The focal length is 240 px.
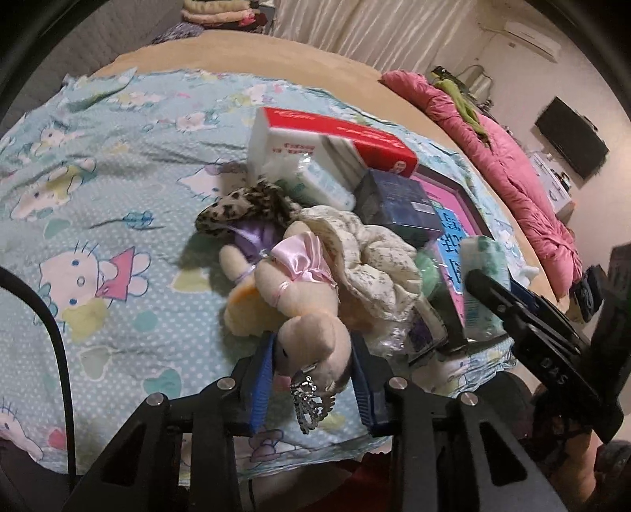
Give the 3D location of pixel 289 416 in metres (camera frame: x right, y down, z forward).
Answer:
(-0.016, 0.097, 0.146)

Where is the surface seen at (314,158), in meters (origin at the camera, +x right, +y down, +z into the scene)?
(0.001, -0.107, 0.204)

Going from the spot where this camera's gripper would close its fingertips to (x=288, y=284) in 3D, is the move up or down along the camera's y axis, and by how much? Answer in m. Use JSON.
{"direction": "up", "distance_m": 0.031}

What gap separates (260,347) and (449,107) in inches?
46.63

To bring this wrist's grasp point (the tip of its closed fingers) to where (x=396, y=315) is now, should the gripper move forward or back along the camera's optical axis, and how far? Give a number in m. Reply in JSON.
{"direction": "forward", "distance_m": 0.024}

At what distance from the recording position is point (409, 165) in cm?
23.9

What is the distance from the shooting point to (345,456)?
165 millimetres

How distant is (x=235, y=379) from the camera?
78 millimetres

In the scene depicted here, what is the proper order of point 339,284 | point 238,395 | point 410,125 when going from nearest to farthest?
1. point 238,395
2. point 339,284
3. point 410,125

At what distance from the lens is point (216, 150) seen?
0.807 ft

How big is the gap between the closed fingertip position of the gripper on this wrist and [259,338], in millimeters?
48

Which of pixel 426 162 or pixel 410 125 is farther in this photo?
pixel 410 125

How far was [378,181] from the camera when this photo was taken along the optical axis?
21.3cm

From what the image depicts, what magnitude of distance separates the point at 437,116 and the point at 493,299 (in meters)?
1.057

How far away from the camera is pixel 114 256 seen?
0.475ft

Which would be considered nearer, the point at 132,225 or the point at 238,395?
the point at 238,395

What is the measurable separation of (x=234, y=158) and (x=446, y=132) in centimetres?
98.1

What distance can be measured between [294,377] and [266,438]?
8.3cm

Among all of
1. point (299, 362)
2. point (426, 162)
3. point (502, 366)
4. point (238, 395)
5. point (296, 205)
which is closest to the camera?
point (238, 395)

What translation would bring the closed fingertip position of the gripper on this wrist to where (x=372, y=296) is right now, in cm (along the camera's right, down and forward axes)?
(3.6, -2.2, 1.2)

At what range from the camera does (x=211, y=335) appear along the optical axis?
0.149 meters

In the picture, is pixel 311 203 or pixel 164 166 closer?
pixel 311 203

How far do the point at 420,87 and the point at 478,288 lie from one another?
1150mm

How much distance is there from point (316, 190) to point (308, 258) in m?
0.081

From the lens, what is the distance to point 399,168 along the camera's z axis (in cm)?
23.8

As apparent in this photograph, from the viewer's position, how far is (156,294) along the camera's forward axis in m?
0.147

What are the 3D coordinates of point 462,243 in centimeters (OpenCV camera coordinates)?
(11.1, -2.4, 15.4)
